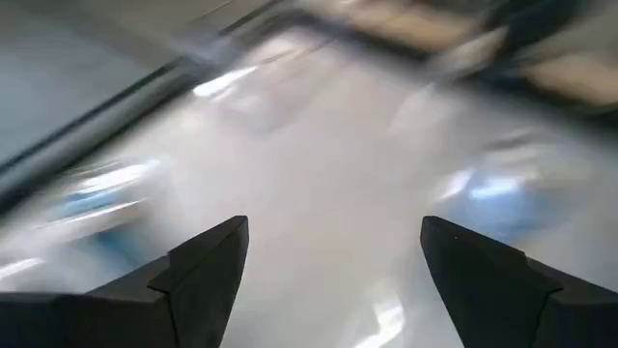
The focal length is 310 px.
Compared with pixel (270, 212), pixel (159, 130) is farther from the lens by 7.3 cm.
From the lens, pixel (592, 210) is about 33.9 cm away.
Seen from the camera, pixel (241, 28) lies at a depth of 55.1 cm.
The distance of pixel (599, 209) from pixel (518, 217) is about 22.2 cm.
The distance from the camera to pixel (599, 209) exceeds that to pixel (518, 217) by 13.2 cm.
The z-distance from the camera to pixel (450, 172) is 36.9 cm.
